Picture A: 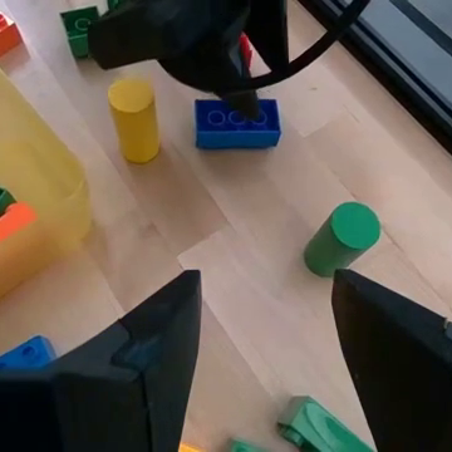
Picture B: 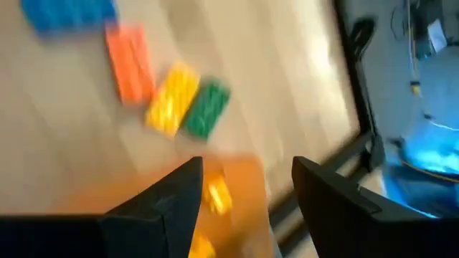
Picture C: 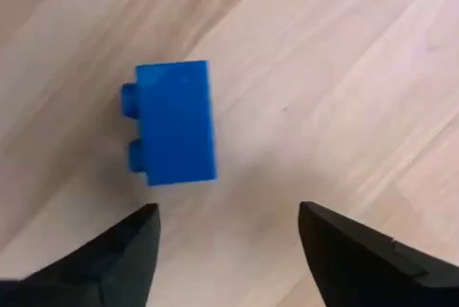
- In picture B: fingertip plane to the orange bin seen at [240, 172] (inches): 5.1
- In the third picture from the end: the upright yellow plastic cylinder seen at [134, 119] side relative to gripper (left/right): left
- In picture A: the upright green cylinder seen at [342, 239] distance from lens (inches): 9.3
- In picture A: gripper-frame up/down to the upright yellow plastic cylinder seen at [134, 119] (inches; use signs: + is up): 1.1
